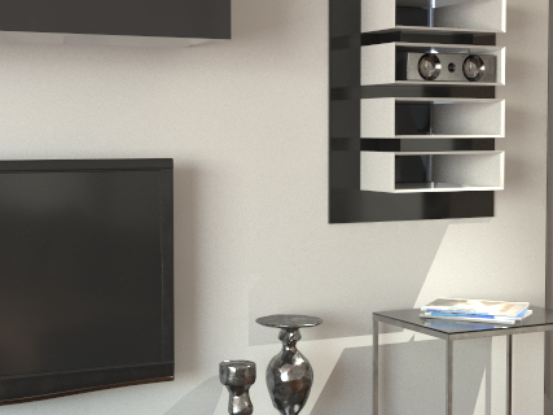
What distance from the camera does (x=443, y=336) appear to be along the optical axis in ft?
11.8

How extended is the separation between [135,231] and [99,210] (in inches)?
5.2

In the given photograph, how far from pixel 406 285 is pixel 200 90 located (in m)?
1.05

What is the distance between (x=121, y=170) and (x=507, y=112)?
1579mm

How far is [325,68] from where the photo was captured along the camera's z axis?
389 centimetres

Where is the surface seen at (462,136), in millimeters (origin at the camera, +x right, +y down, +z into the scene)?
(636, -241, 3894)

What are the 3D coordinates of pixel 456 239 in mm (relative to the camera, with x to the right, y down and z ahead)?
(658, 116, 4177)

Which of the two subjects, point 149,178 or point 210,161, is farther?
point 210,161

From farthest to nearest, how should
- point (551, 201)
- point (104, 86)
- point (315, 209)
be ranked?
point (551, 201)
point (315, 209)
point (104, 86)

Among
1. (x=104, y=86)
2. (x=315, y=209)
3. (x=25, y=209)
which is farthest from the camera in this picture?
(x=315, y=209)

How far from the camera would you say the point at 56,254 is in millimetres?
3357

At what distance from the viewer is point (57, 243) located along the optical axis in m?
3.36

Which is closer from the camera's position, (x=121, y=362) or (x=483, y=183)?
(x=121, y=362)

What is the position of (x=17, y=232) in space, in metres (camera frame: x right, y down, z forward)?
(-0.75, 0.07, 3.30)

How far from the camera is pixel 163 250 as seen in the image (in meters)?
3.50

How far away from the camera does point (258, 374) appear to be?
12.6ft

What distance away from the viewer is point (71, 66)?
3484 millimetres

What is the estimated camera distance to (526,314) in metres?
3.87

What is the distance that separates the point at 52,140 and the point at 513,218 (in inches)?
70.6

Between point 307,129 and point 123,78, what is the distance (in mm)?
676

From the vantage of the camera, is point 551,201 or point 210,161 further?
point 551,201

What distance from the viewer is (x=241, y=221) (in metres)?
3.78

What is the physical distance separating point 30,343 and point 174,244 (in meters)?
0.59
